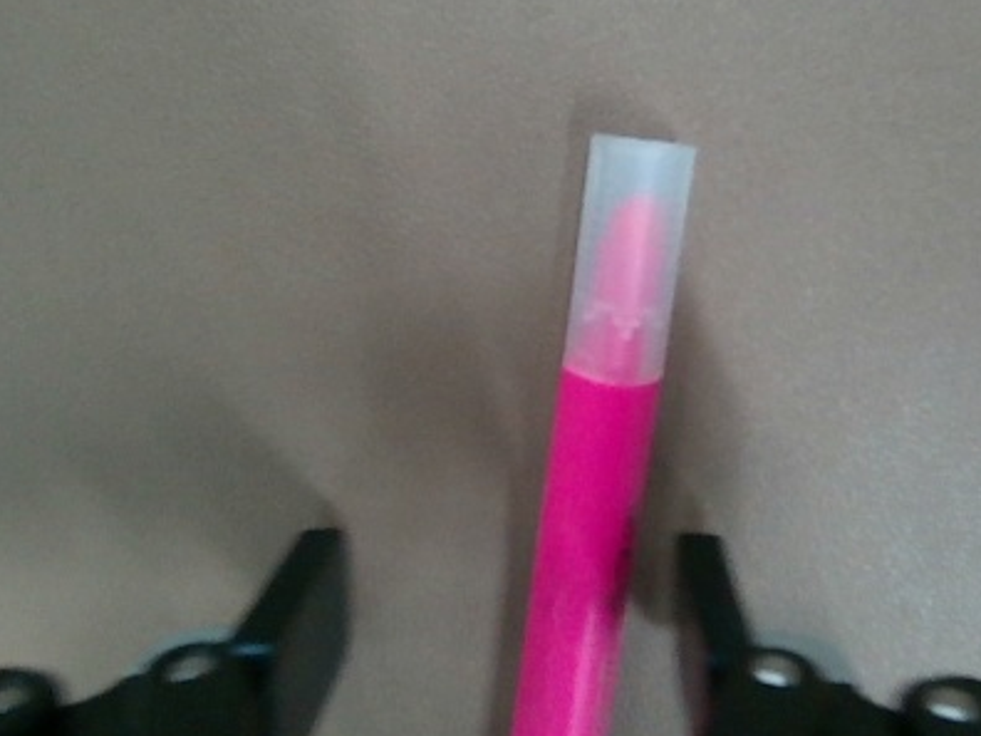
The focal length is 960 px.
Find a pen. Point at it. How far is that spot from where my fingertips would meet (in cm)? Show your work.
Where the fingertips would meet: pixel (517, 600), depth ~ 16.4 cm
Pen: pixel (588, 620), depth ~ 14.7 cm
Ahead = object depth - fingertip depth = 14.7 - 16.4 = -1.7 cm
Right of the fingertips ~ 1.2 cm
Down from the fingertips ~ -0.3 cm
Distance = sqrt(ahead**2 + right**2 + down**2) = sqrt((-1.7)**2 + 1.2**2 + (-0.3)**2) = 2.1 cm
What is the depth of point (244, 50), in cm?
14.2
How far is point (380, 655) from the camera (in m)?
0.154
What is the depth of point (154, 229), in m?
0.145
